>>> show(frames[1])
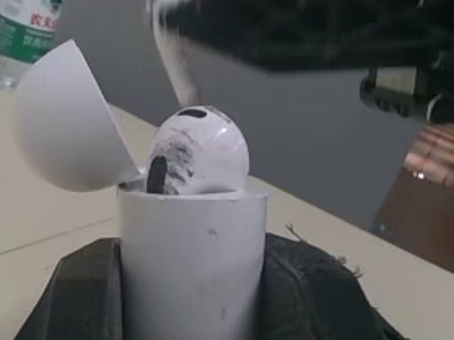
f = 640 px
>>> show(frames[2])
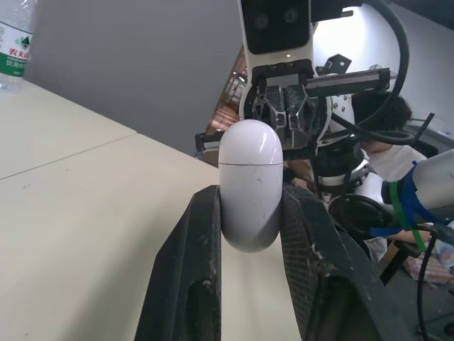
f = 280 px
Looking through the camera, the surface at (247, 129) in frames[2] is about 8.9cm away.
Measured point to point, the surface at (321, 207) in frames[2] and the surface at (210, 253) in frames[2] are 3.3cm apart.
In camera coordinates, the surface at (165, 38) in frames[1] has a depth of 15.2cm.
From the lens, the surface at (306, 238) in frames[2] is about 6.7cm away.
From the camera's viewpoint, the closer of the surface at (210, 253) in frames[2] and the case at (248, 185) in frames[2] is the surface at (210, 253) in frames[2].
